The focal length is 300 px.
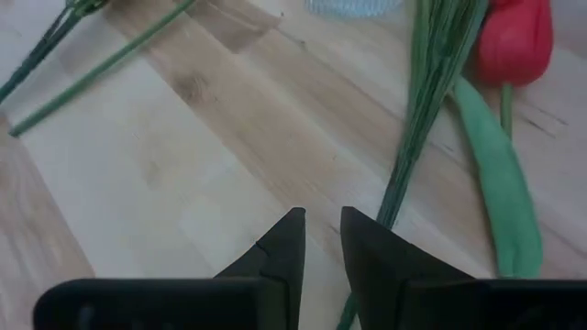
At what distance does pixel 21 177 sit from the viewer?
0.547ft

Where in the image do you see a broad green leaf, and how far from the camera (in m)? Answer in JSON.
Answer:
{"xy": [492, 174], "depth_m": 0.133}

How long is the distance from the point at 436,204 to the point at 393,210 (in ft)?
0.066

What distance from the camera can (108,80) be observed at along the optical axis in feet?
0.623

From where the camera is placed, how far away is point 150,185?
15.7 centimetres

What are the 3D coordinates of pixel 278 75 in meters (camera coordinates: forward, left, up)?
(0.177, 0.009, 0.054)

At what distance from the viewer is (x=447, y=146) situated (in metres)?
0.149

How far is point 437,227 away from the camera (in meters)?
0.134

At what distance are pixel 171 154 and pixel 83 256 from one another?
2.57 inches

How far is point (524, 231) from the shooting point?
0.123 metres

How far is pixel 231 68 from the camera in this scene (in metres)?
0.183

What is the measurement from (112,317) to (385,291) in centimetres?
5.4

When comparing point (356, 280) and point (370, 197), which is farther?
point (370, 197)

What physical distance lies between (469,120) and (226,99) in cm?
12.9

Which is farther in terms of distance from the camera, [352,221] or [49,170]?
[49,170]

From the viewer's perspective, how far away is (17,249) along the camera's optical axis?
0.491 ft

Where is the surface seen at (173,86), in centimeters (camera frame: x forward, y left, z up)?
(18.2, 7.4, 4.9)

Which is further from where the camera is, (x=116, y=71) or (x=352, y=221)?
(x=116, y=71)
